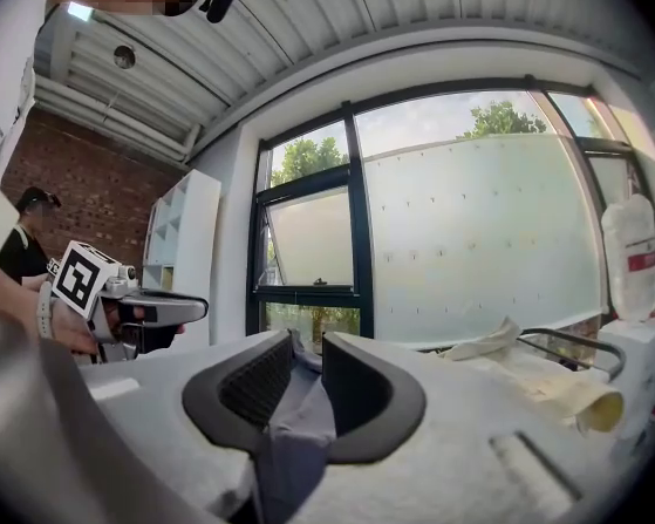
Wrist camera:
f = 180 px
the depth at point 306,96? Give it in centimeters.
approx. 103.2 centimeters
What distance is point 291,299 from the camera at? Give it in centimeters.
approx. 119.4 centimeters
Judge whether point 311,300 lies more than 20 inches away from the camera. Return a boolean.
true
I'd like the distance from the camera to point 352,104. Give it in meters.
approx. 1.106 meters
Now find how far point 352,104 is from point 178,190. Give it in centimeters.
approx. 151.2 centimeters
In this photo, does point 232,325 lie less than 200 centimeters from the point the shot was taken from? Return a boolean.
true
